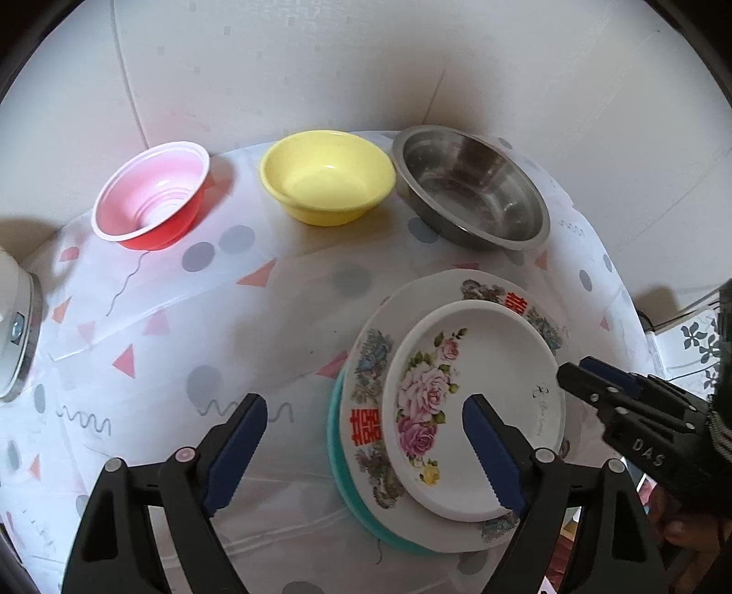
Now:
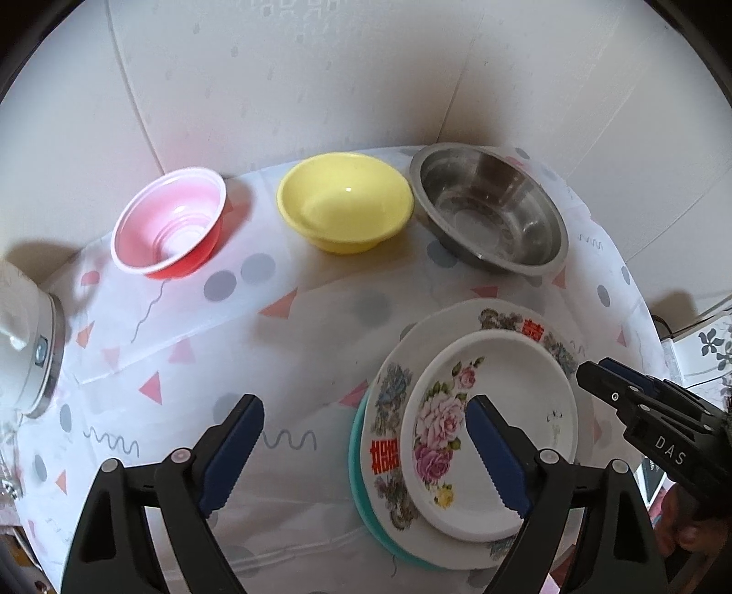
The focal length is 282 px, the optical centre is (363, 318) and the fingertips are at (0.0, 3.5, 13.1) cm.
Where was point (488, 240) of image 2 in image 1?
[470, 219]
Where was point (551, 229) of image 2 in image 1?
[532, 209]
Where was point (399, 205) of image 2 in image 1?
[381, 179]
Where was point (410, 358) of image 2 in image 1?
[391, 326]
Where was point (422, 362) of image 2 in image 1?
[404, 330]
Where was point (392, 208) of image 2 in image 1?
[374, 181]
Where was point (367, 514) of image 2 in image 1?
[349, 492]
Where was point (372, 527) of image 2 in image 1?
[354, 507]
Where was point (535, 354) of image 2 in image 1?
[519, 328]
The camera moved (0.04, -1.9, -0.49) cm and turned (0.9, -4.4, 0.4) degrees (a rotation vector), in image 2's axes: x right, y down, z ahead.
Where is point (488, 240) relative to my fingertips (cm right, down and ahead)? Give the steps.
Match in image 1: (470, 219)
Lens distortion: too large to triangulate
Depth by eye ≈ 26.8 cm
Right of the camera ≈ 13.2 cm
Down from the camera ≈ -8.3 cm
Offset = (right, down, depth) - fingertips = (13.2, -8.3, 26.8) - (0.0, 3.5, 13.1) = (13.2, -11.8, 13.7) cm
Between the fingers? no
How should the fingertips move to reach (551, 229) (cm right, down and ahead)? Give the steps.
Match in image 1: (532, 209)
Lens distortion: too large to triangulate
Depth by eye ≈ 23.8 cm
Right of the camera ≈ 19.8 cm
Down from the camera ≈ -9.4 cm
Offset = (right, down, depth) - fingertips = (19.8, -9.4, 23.8) - (0.0, 3.5, 13.1) = (19.8, -12.9, 10.7) cm
Between the fingers? no
